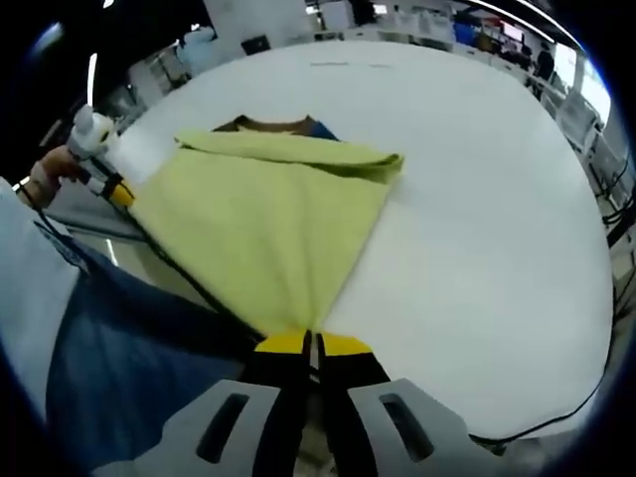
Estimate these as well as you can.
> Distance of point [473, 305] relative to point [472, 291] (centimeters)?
1
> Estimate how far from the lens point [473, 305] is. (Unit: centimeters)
10
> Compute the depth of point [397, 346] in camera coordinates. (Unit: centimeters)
10
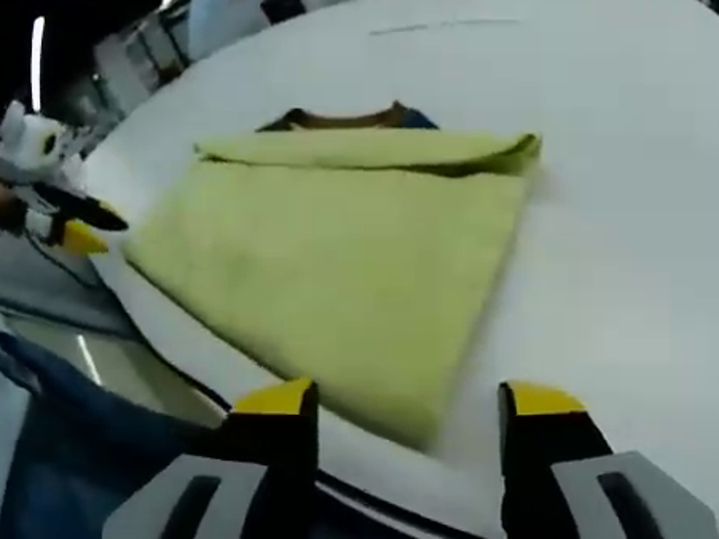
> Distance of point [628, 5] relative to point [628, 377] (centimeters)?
69
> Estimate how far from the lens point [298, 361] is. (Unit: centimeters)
15
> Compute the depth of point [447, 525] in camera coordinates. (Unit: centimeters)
9
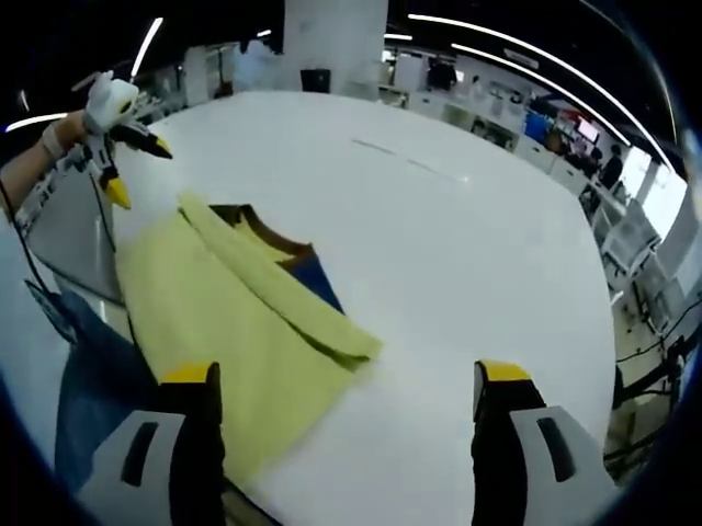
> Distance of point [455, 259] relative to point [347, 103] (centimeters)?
99
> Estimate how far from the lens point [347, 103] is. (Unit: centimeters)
91
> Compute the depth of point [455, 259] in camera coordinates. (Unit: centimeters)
27
